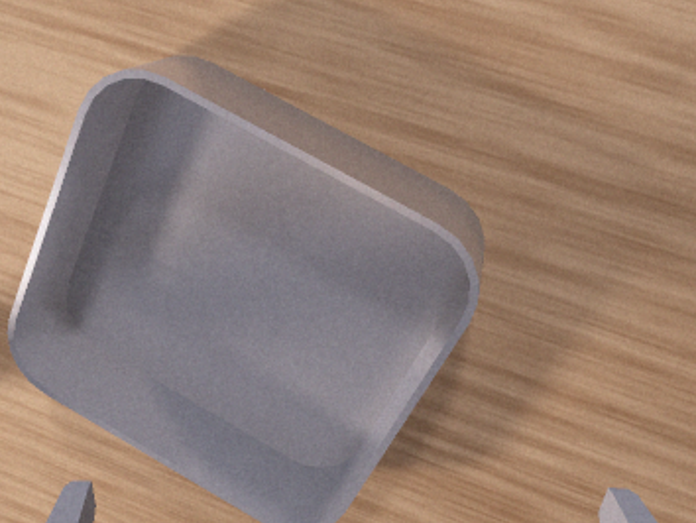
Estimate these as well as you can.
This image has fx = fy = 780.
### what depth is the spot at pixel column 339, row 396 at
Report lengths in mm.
369

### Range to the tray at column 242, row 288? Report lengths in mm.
360

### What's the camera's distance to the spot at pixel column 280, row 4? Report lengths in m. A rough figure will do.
0.31

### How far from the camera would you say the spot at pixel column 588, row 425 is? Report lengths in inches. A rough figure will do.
14

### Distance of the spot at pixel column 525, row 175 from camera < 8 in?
no

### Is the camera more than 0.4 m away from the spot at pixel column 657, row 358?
no

